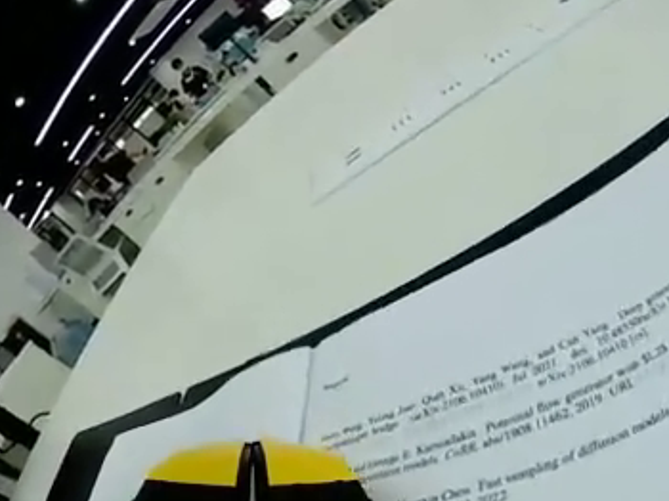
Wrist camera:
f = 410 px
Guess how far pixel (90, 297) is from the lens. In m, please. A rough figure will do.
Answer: roughly 2.91 meters
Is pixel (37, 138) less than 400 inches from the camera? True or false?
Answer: true
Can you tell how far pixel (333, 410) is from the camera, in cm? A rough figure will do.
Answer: roughly 14 centimeters
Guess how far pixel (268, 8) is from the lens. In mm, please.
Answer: roughly 4117 millimeters
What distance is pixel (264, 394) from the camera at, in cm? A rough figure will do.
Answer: roughly 17 centimeters
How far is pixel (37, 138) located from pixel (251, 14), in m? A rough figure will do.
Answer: roughly 3.27 meters
